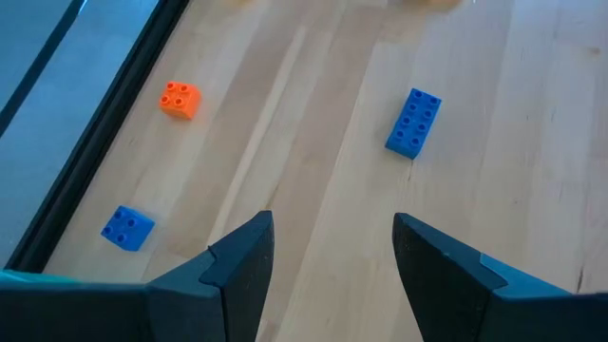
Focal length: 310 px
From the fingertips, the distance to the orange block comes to 280 millimetres.
